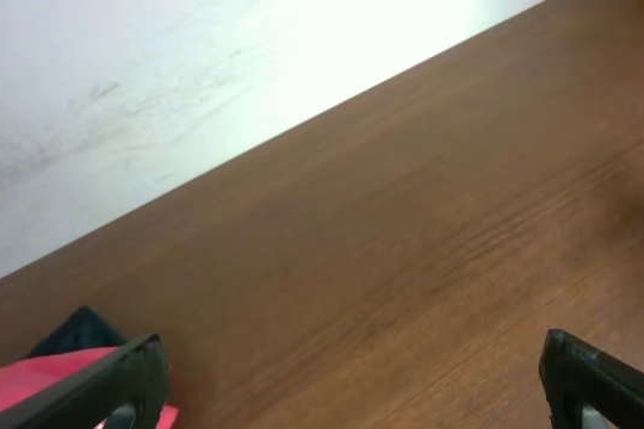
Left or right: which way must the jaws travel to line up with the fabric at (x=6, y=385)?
Left
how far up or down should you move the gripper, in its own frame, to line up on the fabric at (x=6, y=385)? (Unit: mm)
Down by 164 millimetres
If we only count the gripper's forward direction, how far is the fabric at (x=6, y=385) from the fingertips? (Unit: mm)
126 millimetres
